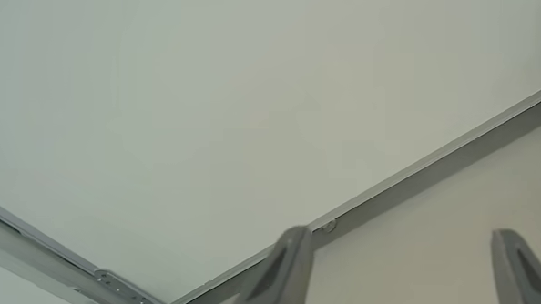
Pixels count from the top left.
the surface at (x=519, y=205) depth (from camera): 617 mm
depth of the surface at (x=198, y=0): 658 mm
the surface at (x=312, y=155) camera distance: 767 mm
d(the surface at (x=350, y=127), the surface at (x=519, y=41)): 291 mm
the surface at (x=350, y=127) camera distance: 730 mm
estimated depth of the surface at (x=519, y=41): 621 mm
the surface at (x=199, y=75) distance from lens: 714 mm
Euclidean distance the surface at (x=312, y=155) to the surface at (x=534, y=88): 378 mm
